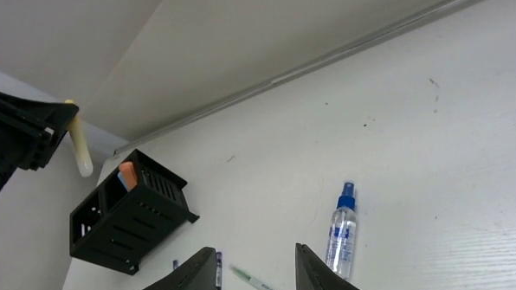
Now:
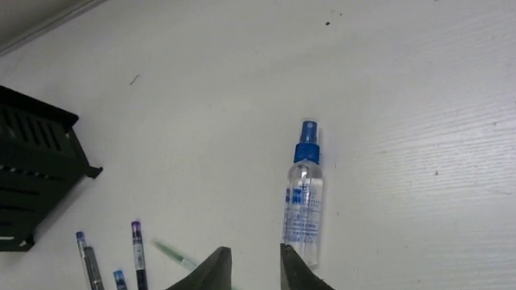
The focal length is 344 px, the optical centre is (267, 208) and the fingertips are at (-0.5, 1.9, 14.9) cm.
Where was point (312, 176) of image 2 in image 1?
[348, 219]
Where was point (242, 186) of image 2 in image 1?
[299, 227]
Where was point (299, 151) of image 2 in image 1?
[340, 201]
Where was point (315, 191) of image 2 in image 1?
[350, 229]
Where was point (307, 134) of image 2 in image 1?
[347, 191]
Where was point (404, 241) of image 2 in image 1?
[414, 264]
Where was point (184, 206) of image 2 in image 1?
[256, 241]
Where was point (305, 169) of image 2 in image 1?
[344, 213]
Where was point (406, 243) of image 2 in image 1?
[415, 266]
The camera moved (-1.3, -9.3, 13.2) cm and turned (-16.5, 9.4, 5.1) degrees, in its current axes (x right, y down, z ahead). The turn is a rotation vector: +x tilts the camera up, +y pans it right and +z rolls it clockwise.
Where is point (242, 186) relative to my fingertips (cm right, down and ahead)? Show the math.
Same point in image 1: (299, 227)
Lens distortion: small
Corrected for the turn = (299, 227) rotated by (16.5, -9.4, -5.1) degrees = (239, 126)
Shift in y = 126 - 186 = -60 px
Pixels from centre = 126 - 208 = -82 px
Depth = (focal length · move down - pixels from centre · move ahead) / shift = (344 · (-9.3) - (-82) · 13.2) / (-60) = (-3199.2 - (-1082.4)) / (-60) = -2116.8 / (-60) = 35.3 cm
Right of the camera = (x - centre x) · depth / focal length = (242 - 267) · 35.3 / 344 = -2.6 cm
Down from the camera = (y - centre y) · depth / focal length = (186 - 208) · 35.3 / 344 = -2.3 cm
From the fingertips = (right, down, depth) - fingertips = (-2.6, -2.3, 35.3) - (-0.5, 1.9, 14.9) = (-2.1, -4.2, 20.4) cm
Between the fingers? no
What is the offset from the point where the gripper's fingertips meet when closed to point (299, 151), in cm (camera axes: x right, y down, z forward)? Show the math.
Same point in image 1: (340, 201)
Lens distortion: small
Corrected for the turn = (340, 201) rotated by (16.5, -9.4, -5.1) degrees = (279, 95)
Shift in y = 95 - 151 = -56 px
Pixels from centre = 95 - 208 = -113 px
Depth = (focal length · move down - pixels from centre · move ahead) / shift = (344 · (-9.3) - (-113) · 13.2) / (-56) = (-3199.2 - (-1491.6)) / (-56) = -1707.6 / (-56) = 30.5 cm
Right of the camera = (x - centre x) · depth / focal length = (299 - 267) · 30.5 / 344 = 2.8 cm
Down from the camera = (y - centre y) · depth / focal length = (151 - 208) · 30.5 / 344 = -5.1 cm
From the fingertips = (right, down, depth) - fingertips = (2.8, -5.1, 30.5) - (-0.5, 1.9, 14.9) = (3.3, -7.0, 15.6) cm
Between the fingers? no
